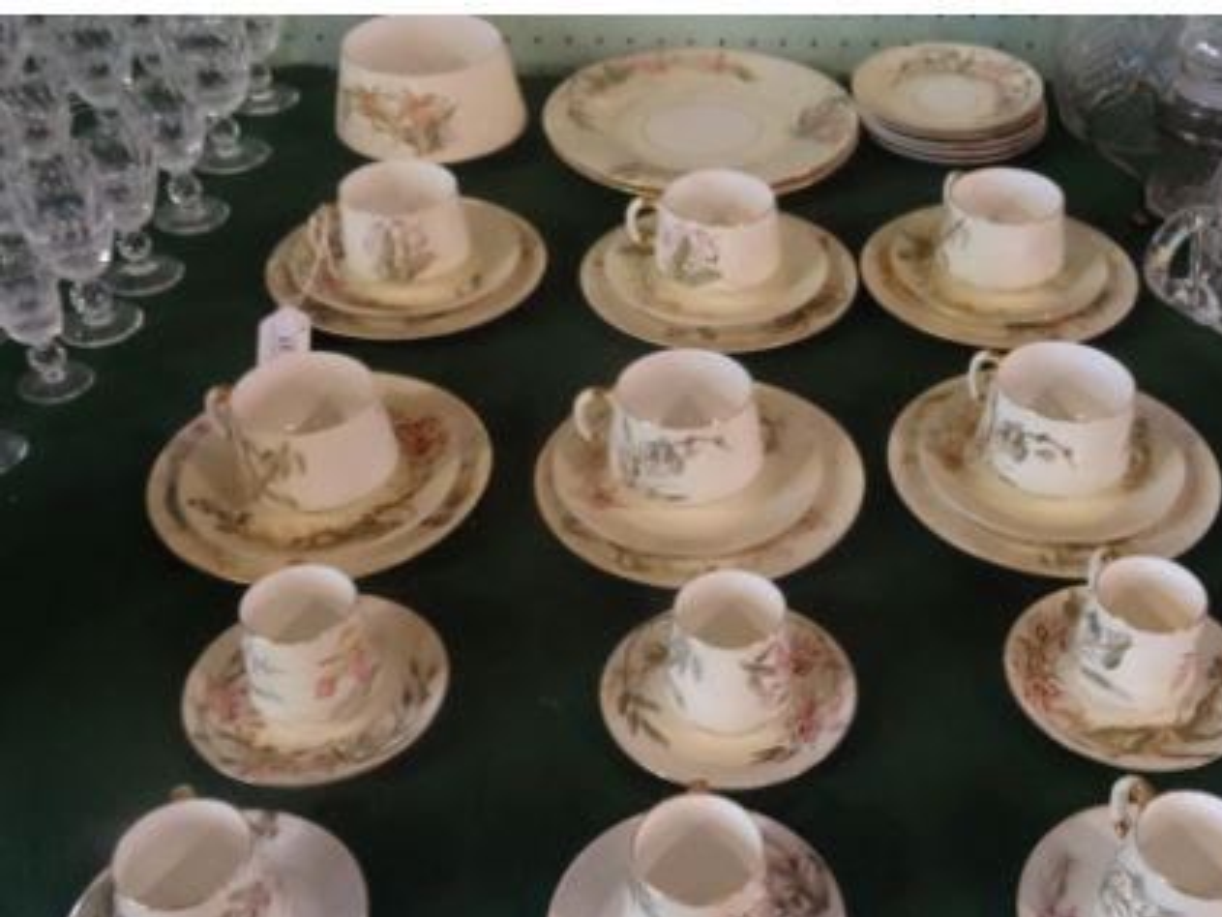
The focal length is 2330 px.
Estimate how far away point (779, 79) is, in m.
1.464
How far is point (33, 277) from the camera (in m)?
1.159
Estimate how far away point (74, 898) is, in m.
0.978
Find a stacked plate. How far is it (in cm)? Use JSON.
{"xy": [950, 103], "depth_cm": 143.2}
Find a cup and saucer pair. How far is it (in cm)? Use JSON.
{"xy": [346, 532], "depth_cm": 112.3}
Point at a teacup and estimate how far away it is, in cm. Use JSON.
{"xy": [1185, 886], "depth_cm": 94.8}
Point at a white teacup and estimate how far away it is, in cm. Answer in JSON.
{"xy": [698, 901], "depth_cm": 92.3}
